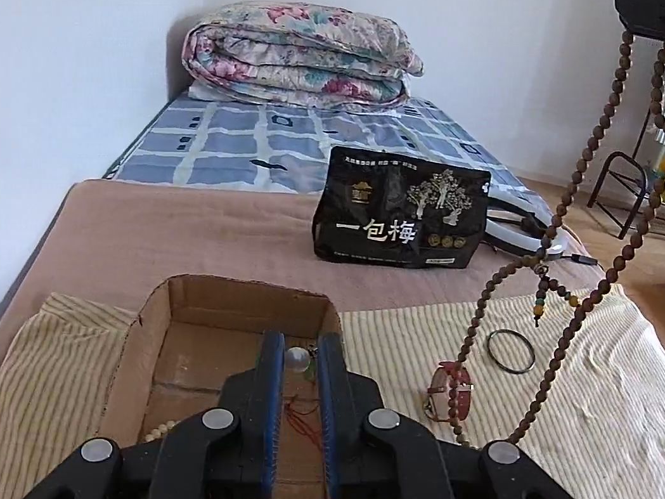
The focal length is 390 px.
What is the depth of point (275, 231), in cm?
56.0
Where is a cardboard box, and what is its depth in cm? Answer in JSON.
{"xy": [198, 331], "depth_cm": 37.7}
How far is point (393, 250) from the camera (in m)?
0.514
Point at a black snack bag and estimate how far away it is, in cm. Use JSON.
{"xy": [388, 208], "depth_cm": 49.6}
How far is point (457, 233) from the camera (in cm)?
50.8
